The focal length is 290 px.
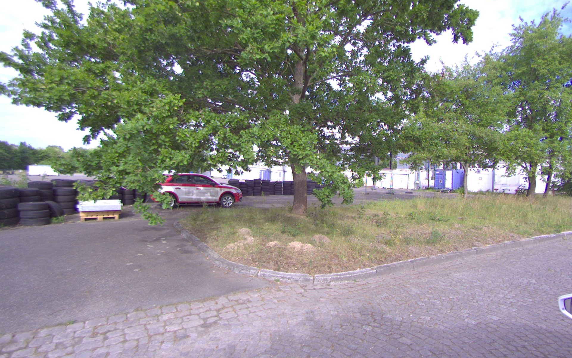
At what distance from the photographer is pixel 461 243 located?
21.8 ft

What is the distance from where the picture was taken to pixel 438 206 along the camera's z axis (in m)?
10.4

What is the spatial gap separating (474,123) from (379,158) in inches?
354

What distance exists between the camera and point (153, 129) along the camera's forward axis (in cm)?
435

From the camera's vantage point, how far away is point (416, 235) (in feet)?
21.5

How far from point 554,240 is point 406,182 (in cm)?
3587

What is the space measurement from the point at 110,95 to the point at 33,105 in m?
1.13

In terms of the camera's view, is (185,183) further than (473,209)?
Yes

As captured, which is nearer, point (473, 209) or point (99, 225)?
point (99, 225)

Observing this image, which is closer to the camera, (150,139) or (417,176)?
(150,139)

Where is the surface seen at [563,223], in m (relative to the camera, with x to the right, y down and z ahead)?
(9.29, 1.37, 9.90)

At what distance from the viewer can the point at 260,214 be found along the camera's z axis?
8.22 m

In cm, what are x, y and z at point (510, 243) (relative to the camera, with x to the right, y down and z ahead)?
(560, 150, 740)

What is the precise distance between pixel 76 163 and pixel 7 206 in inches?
183

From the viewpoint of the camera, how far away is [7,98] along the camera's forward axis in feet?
13.6

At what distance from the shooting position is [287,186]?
22071 mm

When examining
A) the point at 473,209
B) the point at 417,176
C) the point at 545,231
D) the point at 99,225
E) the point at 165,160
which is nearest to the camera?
the point at 165,160

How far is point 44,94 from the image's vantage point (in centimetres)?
399

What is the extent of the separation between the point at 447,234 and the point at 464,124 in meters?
10.2

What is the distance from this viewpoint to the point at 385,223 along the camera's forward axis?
785 centimetres

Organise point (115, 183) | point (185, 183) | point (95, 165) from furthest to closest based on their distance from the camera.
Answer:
point (185, 183)
point (95, 165)
point (115, 183)

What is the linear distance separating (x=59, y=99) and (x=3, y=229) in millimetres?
5052

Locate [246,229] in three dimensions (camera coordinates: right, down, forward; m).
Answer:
(-0.91, 1.02, 6.42)
